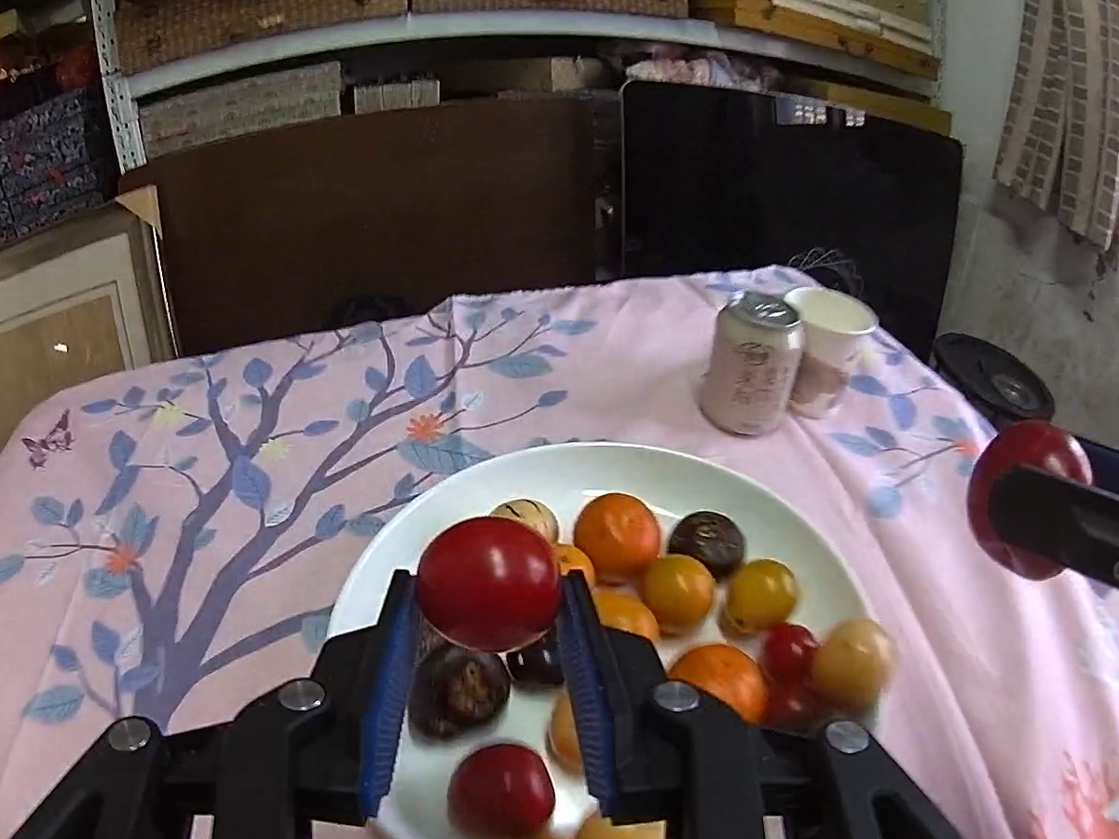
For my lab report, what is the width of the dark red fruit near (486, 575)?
1 inch
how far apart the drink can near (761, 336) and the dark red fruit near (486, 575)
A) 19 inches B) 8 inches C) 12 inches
C
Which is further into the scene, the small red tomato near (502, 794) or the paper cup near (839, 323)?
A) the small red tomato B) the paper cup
B
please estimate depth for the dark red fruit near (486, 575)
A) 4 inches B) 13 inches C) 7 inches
A
